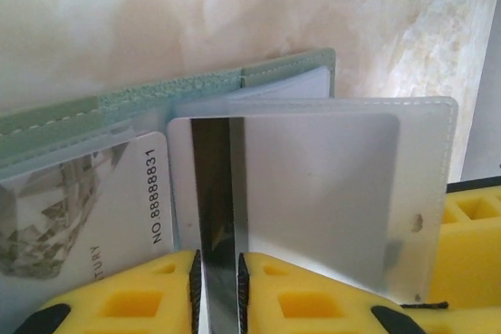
Reading the picture like a line of English text, which of the printed card located at 69,208 or the frosted sleeve leaf located at 313,190 would you reach first?
the printed card
Which way in the image should the printed card located at 69,208 be dragged so it ends up nearer the frosted sleeve leaf located at 313,190, left or right?
right
